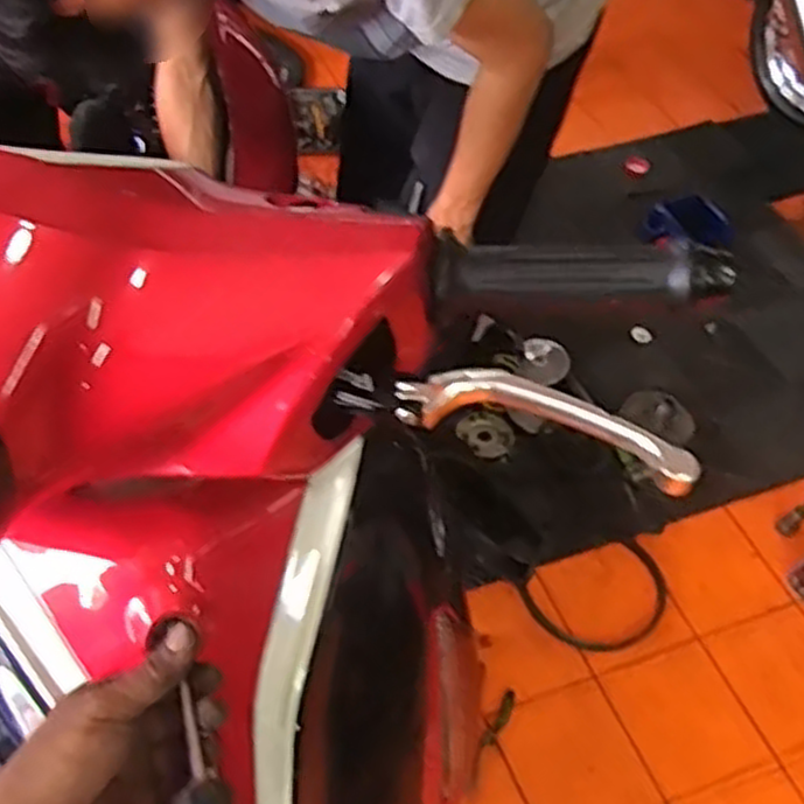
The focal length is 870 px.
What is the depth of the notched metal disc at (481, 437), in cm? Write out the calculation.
Edges: (455, 434), (515, 434)
Physical span ≈ 11.6 cm
Span in the image = 515 − 455 = 60 px
Distance = focal length × physical span ÷ span in the image = 870 × 11.6 ÷ 60 = 168.2 cm
